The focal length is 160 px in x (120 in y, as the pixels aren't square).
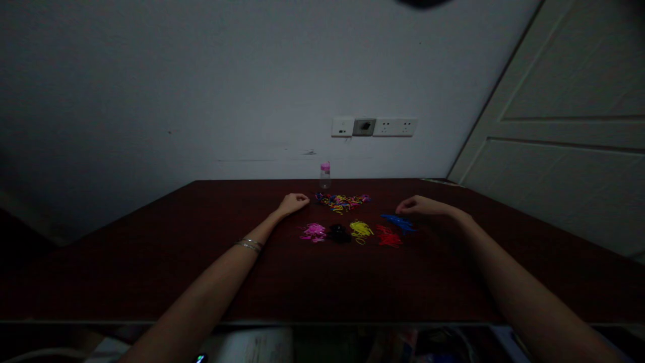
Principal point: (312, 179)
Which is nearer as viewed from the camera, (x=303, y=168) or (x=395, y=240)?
(x=395, y=240)

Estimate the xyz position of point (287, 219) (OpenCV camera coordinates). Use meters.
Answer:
(-0.071, 0.151, 0.441)

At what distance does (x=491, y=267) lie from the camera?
256mm

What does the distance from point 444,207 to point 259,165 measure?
653 mm

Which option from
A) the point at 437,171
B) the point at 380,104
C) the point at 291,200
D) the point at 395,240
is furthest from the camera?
the point at 437,171

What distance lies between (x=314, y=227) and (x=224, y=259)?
0.210 metres

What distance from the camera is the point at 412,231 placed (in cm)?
38.9

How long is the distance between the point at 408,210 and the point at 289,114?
61.3 cm

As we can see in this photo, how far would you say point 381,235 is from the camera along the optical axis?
1.236 ft

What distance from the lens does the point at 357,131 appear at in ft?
2.070

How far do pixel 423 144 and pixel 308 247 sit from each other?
70.2 cm

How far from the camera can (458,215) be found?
318mm

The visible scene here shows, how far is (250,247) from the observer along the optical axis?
0.301m

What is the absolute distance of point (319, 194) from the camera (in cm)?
58.1

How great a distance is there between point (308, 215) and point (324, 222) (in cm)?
5.9

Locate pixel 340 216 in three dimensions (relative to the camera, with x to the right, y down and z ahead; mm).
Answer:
(80, 144, 451)

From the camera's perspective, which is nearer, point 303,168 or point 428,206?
point 428,206

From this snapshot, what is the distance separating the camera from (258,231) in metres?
0.345

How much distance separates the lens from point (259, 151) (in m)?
0.678

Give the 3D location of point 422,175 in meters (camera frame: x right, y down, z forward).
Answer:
(0.529, -0.026, 0.747)

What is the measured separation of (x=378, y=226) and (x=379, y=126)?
0.499m

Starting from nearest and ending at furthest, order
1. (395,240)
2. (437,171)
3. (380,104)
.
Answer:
(395,240) → (380,104) → (437,171)
